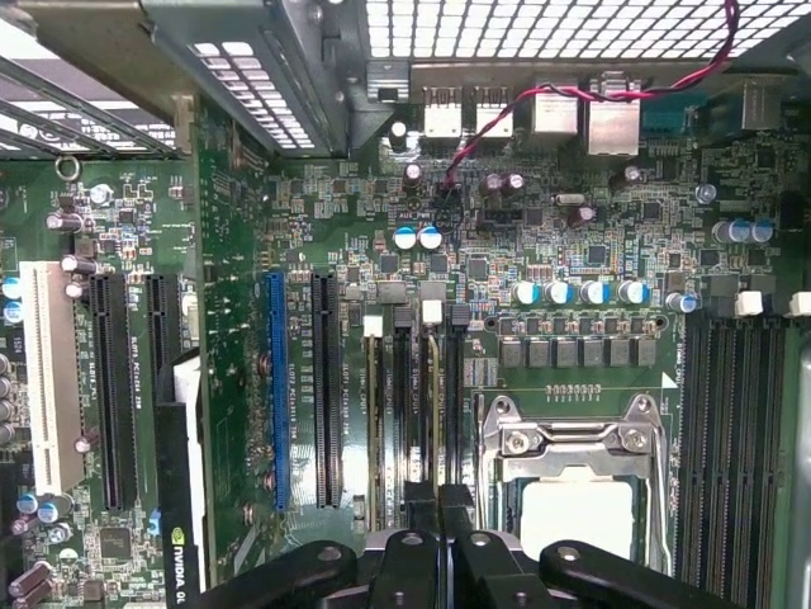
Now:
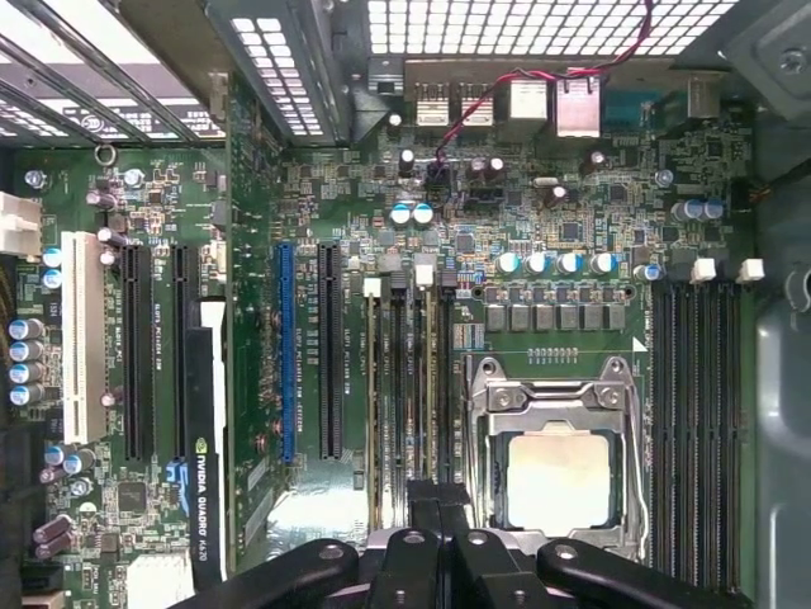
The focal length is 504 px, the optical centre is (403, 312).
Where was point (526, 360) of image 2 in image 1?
[543, 398]
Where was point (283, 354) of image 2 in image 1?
[274, 396]
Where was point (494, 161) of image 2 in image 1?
[513, 178]
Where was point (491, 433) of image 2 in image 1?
[504, 479]
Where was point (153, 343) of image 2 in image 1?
[132, 379]
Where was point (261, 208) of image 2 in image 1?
[243, 245]
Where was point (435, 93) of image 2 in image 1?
[446, 98]
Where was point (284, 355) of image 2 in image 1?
[275, 396]
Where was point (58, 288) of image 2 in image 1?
[20, 323]
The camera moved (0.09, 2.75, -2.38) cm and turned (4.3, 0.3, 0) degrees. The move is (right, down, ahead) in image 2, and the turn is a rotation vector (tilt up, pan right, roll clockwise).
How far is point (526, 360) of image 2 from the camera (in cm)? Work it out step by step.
In image 1: (543, 398)
Lens distortion: small
Without the rotation = (543, 398) rotated by (-4.3, -0.3, 0) degrees = (542, 437)
Shift in y = 437 - 360 = 77 px
Pixels from centre = 437 - 312 = 125 px
Depth = (focal length · move down - pixels from centre · move ahead) / shift = (504 · 2.75 - 125 · (-2.38)) / 77 = (1386 - (-297.5)) / 77 = 1683.5 / 77 = 21.9 cm
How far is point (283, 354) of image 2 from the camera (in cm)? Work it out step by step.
In image 1: (274, 396)
Lens distortion: small
Without the rotation = (274, 396) rotated by (-4.3, -0.3, 0) degrees = (269, 436)
Shift in y = 436 - 354 = 82 px
Pixels from centre = 436 - 312 = 124 px
Depth = (focal length · move down - pixels from centre · move ahead) / shift = (504 · 2.75 - 124 · (-2.38)) / 82 = (1386 - (-295.12)) / 82 = 1681.12 / 82 = 20.5 cm
